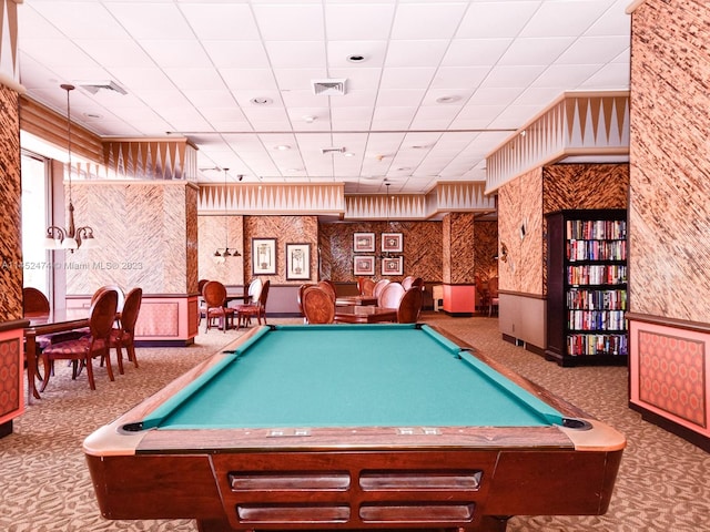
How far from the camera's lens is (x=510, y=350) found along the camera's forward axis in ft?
22.7

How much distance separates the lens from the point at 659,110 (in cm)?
351

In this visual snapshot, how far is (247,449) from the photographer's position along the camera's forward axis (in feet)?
3.84

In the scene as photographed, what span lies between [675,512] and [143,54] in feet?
17.8

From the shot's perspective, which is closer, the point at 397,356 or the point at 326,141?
the point at 397,356

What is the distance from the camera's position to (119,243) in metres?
7.58

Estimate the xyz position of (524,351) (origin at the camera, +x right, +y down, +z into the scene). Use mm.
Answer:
(2557, 1299, 6848)

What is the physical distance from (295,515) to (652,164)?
3.78 metres

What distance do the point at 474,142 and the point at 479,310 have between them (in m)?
7.23

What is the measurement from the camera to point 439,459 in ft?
3.86

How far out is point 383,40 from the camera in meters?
4.22

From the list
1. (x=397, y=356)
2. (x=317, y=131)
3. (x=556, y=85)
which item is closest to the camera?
(x=397, y=356)

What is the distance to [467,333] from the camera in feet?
29.6

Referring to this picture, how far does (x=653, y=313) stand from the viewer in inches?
143

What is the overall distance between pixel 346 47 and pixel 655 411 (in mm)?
4143

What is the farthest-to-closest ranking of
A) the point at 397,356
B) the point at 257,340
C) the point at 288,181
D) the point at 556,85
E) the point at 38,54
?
the point at 288,181 > the point at 556,85 > the point at 38,54 > the point at 257,340 > the point at 397,356

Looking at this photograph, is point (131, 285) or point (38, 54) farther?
point (131, 285)

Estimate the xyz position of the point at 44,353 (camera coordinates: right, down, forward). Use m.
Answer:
(-3.11, 0.87, 4.55)

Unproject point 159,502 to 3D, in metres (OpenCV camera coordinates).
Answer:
(-0.52, 0.63, 1.20)

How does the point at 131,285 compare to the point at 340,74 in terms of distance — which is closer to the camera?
the point at 340,74

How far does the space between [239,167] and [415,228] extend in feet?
20.9

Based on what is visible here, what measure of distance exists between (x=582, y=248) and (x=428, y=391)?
5.02 m

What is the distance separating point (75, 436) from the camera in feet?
11.4
